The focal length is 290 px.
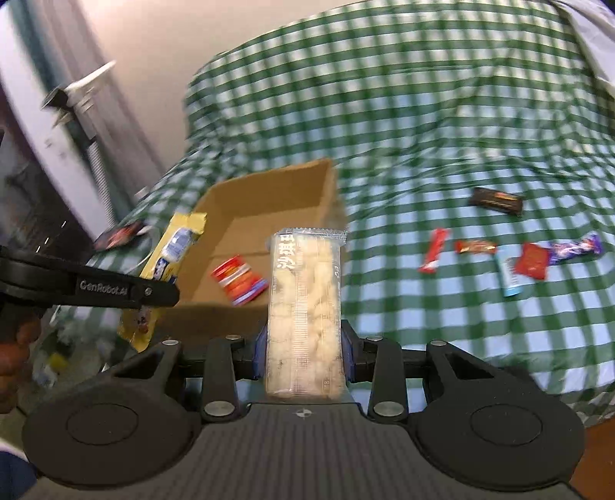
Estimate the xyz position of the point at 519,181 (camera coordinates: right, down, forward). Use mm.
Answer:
(455, -160, 470)

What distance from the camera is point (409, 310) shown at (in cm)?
37.8

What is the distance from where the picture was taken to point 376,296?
1.375ft

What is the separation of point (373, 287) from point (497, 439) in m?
0.40

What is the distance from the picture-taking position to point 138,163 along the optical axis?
988 millimetres

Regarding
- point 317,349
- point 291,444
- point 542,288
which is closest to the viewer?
point 291,444

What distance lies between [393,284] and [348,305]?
0.07m

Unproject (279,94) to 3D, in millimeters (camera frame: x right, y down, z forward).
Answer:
(-68, -439, 688)

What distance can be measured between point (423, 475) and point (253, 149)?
837 millimetres

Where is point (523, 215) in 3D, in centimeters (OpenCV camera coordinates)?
(40.2, -7.7, 41.5)

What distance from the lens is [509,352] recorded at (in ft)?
0.88

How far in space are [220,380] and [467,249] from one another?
0.45 meters

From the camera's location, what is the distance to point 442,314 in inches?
13.88

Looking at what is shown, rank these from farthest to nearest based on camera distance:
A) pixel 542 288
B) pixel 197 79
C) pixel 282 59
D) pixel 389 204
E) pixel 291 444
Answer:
pixel 197 79
pixel 282 59
pixel 389 204
pixel 542 288
pixel 291 444

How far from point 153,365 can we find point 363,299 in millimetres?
378

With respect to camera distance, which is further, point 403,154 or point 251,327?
point 403,154

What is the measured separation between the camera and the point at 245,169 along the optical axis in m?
0.78

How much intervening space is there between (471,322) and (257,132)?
0.71m

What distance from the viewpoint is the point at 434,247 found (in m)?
0.45

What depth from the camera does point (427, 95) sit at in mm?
581

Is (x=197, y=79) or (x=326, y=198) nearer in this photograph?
(x=326, y=198)

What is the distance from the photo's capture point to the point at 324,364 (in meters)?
0.12

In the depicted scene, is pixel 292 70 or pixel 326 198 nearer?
pixel 326 198
